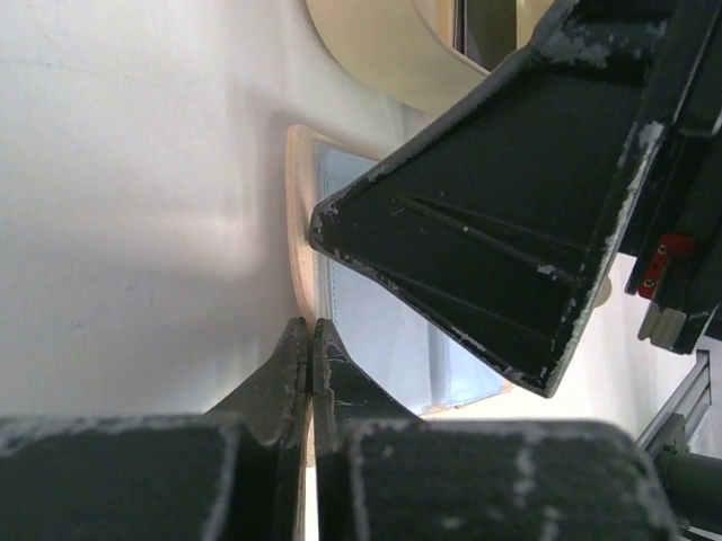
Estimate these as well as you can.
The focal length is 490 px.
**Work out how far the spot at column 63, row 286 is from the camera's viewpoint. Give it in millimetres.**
From the lens, the spot at column 63, row 286 is about 109mm away.

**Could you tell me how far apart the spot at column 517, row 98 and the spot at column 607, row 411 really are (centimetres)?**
Measured in 3D, the distance from the spot at column 517, row 98 to the spot at column 607, row 411 is 36.9cm.

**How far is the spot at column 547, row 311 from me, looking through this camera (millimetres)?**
Along the camera's viewing axis, the spot at column 547, row 311 is 107mm out.

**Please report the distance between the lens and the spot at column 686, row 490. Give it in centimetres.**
The spot at column 686, row 490 sits 43.9cm from the camera.

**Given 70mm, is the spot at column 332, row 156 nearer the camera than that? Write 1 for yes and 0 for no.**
0

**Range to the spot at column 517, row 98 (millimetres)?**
From the lens, the spot at column 517, row 98 is about 102mm away.

